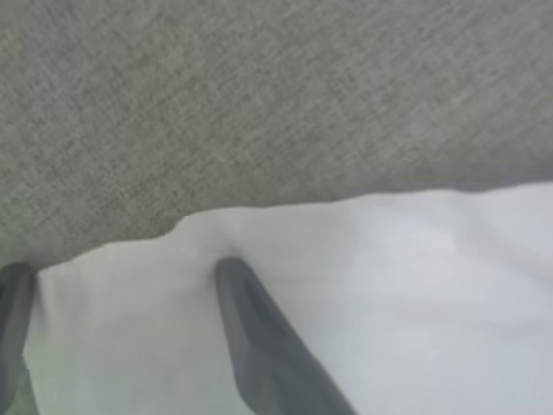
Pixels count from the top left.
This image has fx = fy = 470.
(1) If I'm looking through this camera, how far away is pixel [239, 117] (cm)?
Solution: 8.3
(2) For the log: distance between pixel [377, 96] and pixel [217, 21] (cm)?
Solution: 3.0
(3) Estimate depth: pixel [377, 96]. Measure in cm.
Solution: 8.7
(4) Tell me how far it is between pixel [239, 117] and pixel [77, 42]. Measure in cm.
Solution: 3.0
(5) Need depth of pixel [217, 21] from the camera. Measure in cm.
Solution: 7.7
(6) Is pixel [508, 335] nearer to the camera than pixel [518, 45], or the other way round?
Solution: pixel [518, 45]
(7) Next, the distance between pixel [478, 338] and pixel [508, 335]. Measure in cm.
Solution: 0.6
